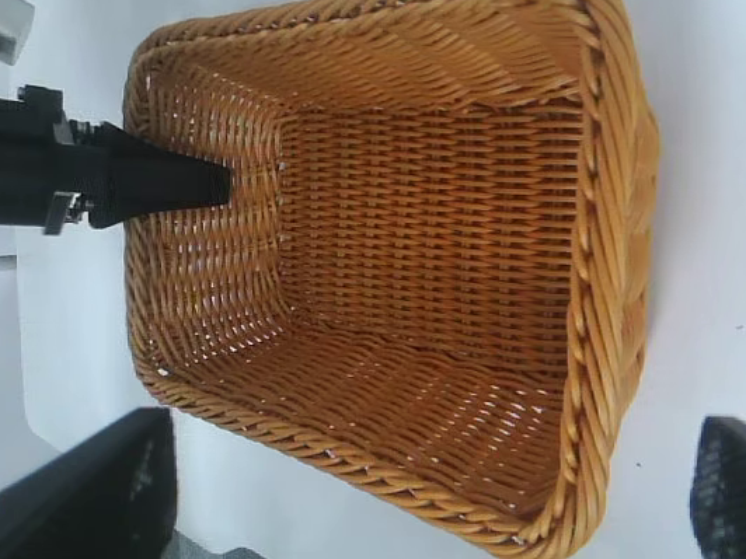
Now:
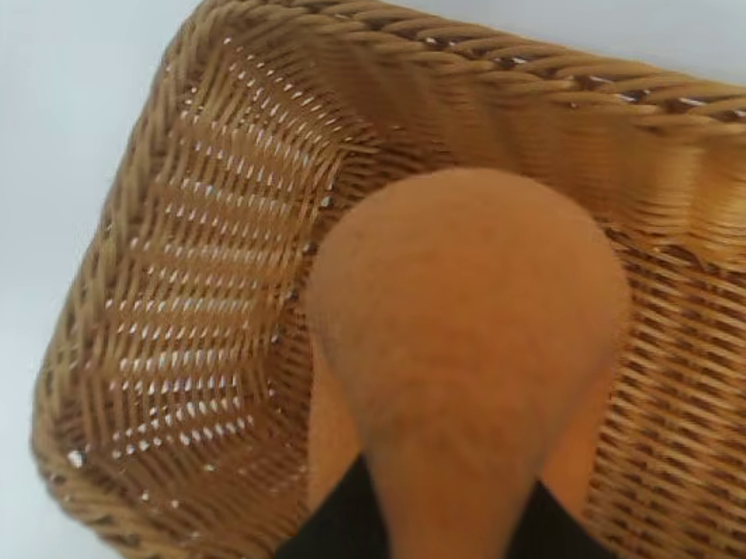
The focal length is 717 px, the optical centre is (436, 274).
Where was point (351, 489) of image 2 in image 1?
on the gripper
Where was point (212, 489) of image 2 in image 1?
[246, 369]
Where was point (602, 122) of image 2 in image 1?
[336, 44]
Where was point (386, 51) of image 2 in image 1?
[222, 52]
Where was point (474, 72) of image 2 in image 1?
[262, 44]
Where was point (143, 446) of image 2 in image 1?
[205, 357]
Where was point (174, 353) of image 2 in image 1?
[212, 297]
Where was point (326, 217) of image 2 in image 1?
[282, 177]
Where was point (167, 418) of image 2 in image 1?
[219, 339]
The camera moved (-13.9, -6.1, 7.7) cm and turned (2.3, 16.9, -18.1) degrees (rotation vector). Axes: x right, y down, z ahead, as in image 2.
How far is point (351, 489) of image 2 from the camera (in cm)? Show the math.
Same point in image 1: it moves with the camera, so can't triangulate
Depth ≈ 9.1 cm
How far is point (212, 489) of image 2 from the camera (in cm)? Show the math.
Same point in image 1: (246, 369)
Lens distortion: small
Without the rotation = (246, 369) rotated by (-2.3, -16.9, 18.1) degrees = (-35, 304)
Parallax in x = -35 − 212 = -247 px
Pixels from centre = -35 − 436 = -471 px
Depth = (focal length × move right − pixels from centre × move ahead) ÷ parallax = (717 × (-13.9) − (-471) × 7.7) ÷ (-247) = (-9966.3 − (-3626.7)) ÷ (-247) = -6339.6 ÷ (-247) = 25.7 cm
